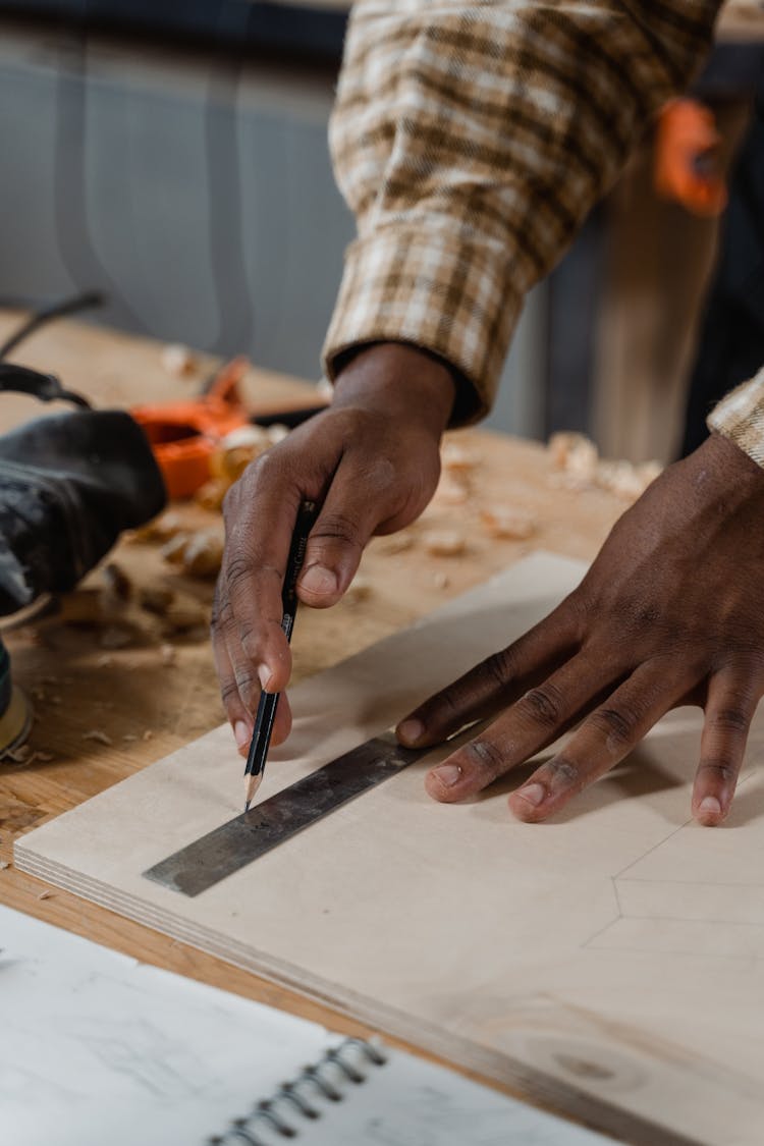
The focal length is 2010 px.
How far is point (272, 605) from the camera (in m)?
0.811
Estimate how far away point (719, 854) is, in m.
0.753
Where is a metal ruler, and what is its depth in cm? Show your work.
Pixel: (283, 815)
Edge pixels: (162, 883), (430, 749)
Apparent size = √((430 − 162)² + (883 − 749)²) = 300 px
Actual size ≈ 11.5 cm
Depth = focal length × actual size / apparent size = 2010 × 11.5 / 300 = 77.0 cm
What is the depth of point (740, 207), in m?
1.215
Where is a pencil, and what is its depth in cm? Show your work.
Pixel: (287, 626)
Edge pixels: (247, 810), (309, 501)
Apparent size = √((309 − 247)² + (810 − 501)²) = 315 px
Actual size ≈ 12.5 cm
Depth = focal length × actual size / apparent size = 2010 × 12.5 / 315 = 79.8 cm
